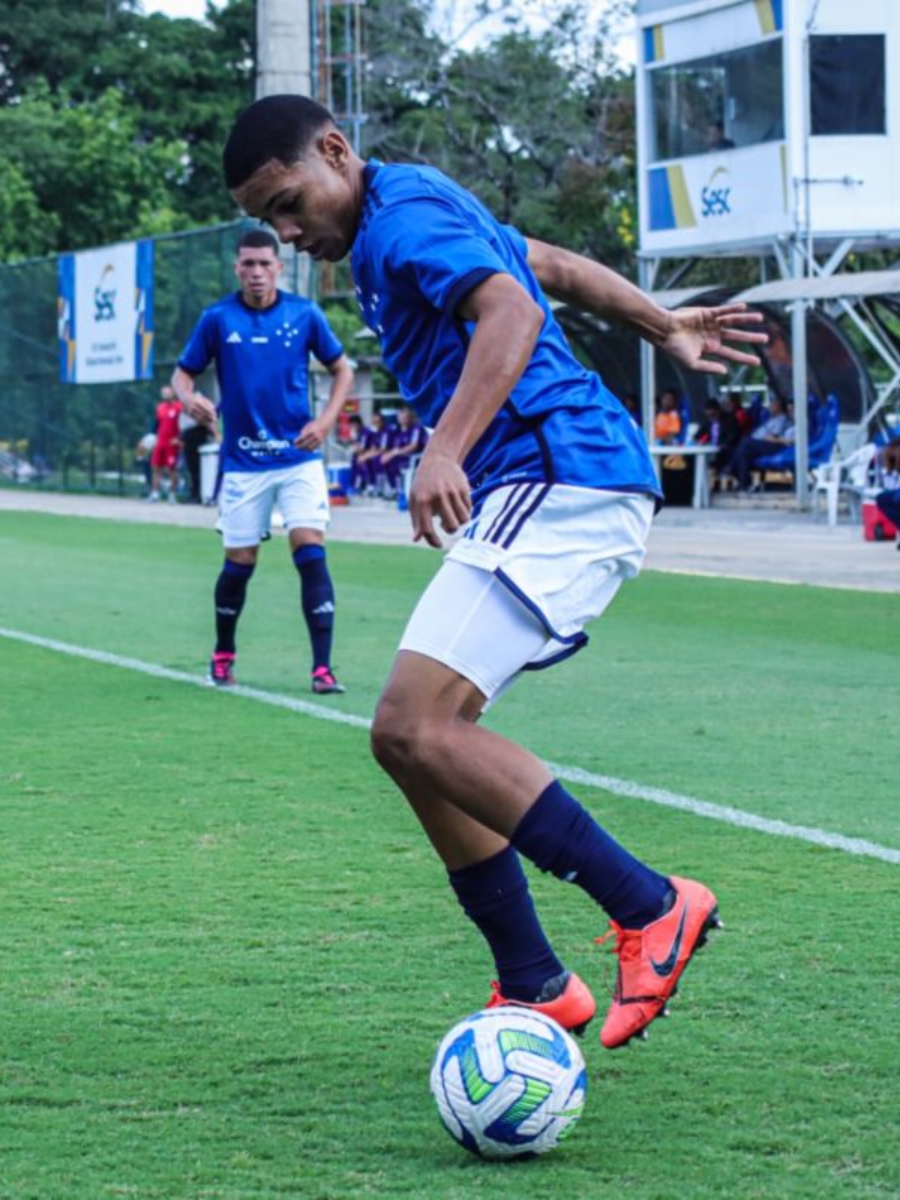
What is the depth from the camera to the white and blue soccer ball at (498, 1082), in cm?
410.2
